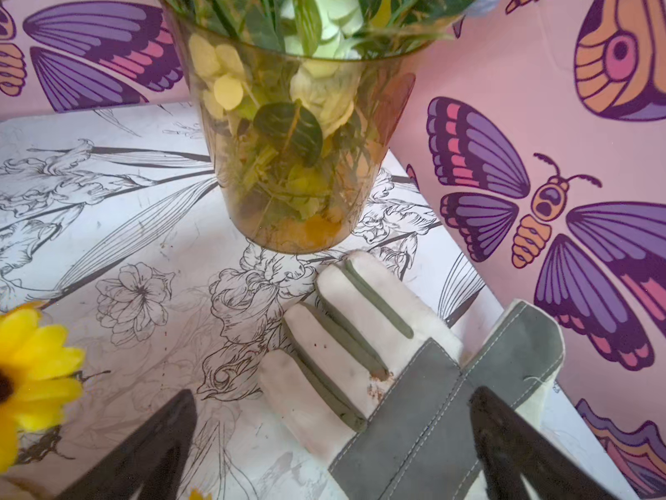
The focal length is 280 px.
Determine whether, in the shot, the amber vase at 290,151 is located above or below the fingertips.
above
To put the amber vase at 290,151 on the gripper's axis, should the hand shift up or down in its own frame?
up
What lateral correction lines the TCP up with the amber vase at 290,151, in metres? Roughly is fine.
left by 0.03 metres
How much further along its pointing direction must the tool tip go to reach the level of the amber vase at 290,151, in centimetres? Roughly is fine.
12 centimetres
